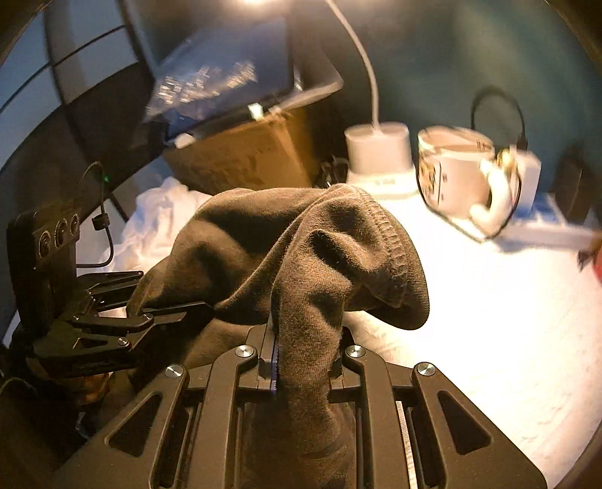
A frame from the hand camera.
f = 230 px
Q1. depth of the white table at 489,320
(in centimetres)
A1. 13.4 centimetres

Q2. Check whether the distance from the camera to the spot at 325,95 is below 44 centimetres. True or false?
A2. True

Q3. What is the true 3D distance from the white table at 489,320 to the spot at 343,273 (centimetres)?
A3. 15.4 centimetres

Q4. The spot at 343,273 closer than the spot at 195,227? True or false?
A4. True

Q5. If you measured from the camera, would the spot at 318,353 or the spot at 193,157 be closer?
A5. The spot at 318,353

Q6. Report the point-to-point distance between the spot at 195,227 and the spot at 318,353. (in centimetres)
A6. 11.5 centimetres

